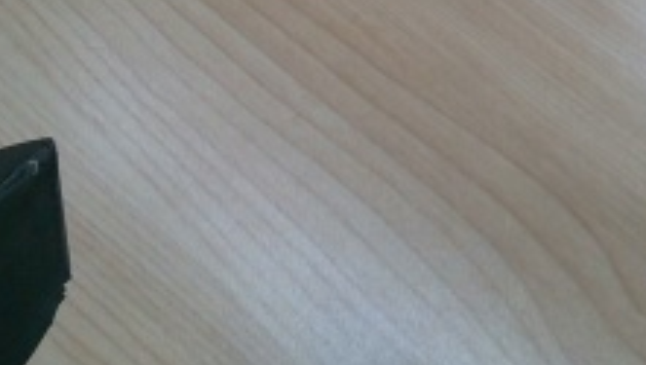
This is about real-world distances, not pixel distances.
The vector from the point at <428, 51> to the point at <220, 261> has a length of 3.8 inches.
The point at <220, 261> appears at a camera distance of 6.6 inches.
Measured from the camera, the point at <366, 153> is 7.3 inches away.
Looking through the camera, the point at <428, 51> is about 8.1 inches away.
